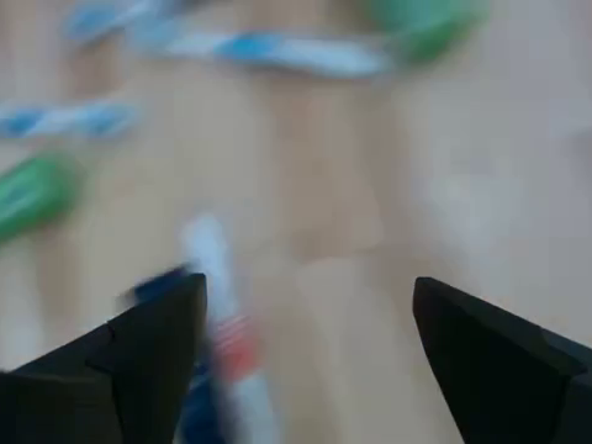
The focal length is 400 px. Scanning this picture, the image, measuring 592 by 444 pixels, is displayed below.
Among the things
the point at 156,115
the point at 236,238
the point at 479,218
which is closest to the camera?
the point at 479,218

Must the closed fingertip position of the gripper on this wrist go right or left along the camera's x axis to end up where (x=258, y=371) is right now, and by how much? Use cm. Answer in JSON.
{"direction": "left", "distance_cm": 2.5}

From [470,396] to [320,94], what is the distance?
0.190m

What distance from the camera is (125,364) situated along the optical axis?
6.0 centimetres

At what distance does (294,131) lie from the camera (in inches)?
9.25

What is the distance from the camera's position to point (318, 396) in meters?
0.209

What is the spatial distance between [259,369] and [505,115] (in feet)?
0.618

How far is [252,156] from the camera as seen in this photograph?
0.237 m

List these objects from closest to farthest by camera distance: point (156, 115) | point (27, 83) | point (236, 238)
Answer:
point (236, 238)
point (156, 115)
point (27, 83)

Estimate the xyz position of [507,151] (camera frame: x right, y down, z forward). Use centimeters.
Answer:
(10.9, -3.7, 21.3)

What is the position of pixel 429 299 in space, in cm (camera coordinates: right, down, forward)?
(3.2, 1.8, 9.8)

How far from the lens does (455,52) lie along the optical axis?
0.226 metres

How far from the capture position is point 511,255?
205 mm

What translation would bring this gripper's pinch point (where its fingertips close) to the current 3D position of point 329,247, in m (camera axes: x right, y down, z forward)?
(0.014, -0.005, 0.111)

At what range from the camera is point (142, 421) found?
67 millimetres

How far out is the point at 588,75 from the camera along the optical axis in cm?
21.2

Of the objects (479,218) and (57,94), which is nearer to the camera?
(479,218)

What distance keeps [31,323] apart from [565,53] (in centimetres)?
34.8

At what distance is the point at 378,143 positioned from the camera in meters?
0.225

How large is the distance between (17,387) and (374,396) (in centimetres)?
19.4

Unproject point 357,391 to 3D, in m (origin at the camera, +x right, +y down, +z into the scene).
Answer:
(0.031, 0.087, 0.207)

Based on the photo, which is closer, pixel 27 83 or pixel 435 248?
pixel 435 248

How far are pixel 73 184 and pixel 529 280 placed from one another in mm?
269

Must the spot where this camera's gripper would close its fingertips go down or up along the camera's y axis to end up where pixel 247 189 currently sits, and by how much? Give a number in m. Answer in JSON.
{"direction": "up", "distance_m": 0.038}

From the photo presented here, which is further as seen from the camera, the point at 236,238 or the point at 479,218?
the point at 236,238

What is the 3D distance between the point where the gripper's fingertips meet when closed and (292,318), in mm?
114

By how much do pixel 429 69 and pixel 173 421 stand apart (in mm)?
216
